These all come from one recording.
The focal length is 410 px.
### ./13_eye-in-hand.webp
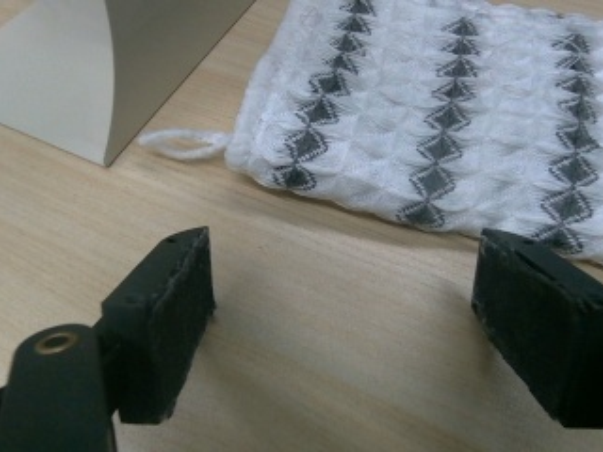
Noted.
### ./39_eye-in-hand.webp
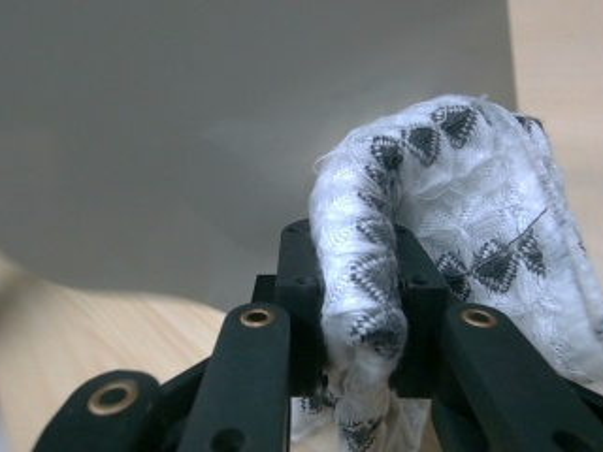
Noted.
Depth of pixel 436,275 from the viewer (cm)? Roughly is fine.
Relative to the camera, pixel 436,275 sits at a depth of 8 centimetres.
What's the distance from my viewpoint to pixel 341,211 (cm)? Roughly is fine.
From the viewpoint of this photo, pixel 341,211 is 8 centimetres away.
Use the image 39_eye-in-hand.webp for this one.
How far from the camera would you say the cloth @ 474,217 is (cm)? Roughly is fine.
The camera sees the cloth @ 474,217 at a depth of 10 centimetres.
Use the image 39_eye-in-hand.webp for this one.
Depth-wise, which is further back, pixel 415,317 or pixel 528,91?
Of the two, pixel 415,317 and pixel 528,91, the farther is pixel 528,91.
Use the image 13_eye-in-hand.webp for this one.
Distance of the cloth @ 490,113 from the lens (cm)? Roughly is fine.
The camera's distance to the cloth @ 490,113 comes out to 12 centimetres.
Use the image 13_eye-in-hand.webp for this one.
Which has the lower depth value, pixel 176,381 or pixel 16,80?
In the comparison between pixel 176,381 and pixel 16,80, the closer to the camera is pixel 176,381.
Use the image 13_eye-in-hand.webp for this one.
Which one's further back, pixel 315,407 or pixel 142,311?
Of pixel 315,407 and pixel 142,311, the more remote from the camera is pixel 315,407.
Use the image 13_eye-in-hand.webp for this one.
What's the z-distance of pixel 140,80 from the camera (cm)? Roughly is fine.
The camera's distance to pixel 140,80 comes out to 15 centimetres.
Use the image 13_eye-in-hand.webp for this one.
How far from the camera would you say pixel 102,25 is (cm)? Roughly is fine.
The z-distance from the camera to pixel 102,25 is 17 centimetres.
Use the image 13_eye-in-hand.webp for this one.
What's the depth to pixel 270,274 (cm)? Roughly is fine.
The image puts pixel 270,274 at a depth of 11 centimetres.
